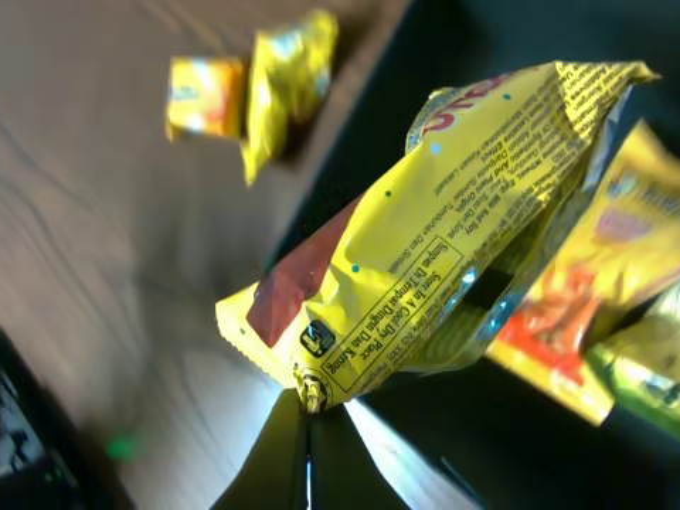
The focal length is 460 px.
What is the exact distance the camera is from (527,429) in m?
0.243

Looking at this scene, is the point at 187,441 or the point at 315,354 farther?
the point at 187,441

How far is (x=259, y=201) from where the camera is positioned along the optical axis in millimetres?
328

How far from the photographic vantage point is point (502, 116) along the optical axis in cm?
9.9

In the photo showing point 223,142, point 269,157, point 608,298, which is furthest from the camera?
point 223,142

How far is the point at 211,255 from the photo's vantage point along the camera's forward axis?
1.142 feet

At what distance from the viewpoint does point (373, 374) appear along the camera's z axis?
87 millimetres

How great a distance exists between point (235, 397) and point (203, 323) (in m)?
0.062

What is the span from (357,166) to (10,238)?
17.86 inches

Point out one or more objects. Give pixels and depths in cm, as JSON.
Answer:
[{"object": "held packet", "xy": [462, 241], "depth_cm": 9.3}, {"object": "box floor", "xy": [590, 454], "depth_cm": 23.1}]

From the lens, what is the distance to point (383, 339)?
88 mm

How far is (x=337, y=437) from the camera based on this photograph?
0.071m

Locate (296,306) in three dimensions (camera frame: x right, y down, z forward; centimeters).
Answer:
(-0.8, 1.0, 8.8)

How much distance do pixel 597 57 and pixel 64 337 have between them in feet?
1.584

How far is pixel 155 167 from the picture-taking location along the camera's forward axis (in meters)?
0.378

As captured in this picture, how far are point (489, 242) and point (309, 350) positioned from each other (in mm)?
42

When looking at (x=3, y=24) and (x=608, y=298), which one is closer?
(x=608, y=298)

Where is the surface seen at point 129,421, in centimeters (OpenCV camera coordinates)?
(-18.6, 14.7, 39.1)
